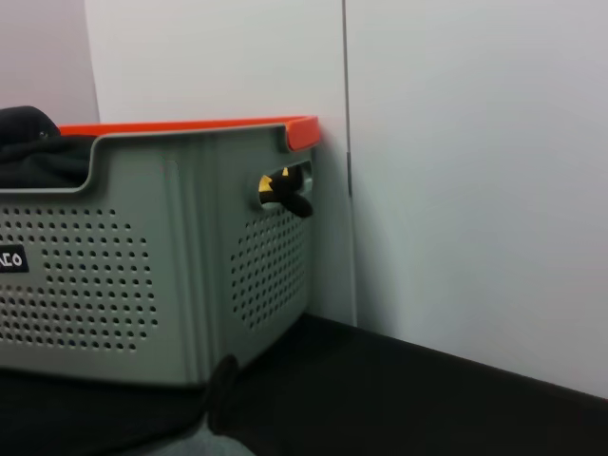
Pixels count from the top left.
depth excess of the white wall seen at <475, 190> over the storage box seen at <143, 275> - 9.7cm.
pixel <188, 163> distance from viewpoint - 38.6cm.
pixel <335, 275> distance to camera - 62.5cm.
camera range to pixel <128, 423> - 40.0cm.
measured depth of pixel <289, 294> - 53.2cm.
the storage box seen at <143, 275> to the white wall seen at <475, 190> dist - 29.0cm.
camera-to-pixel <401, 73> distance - 52.7cm.
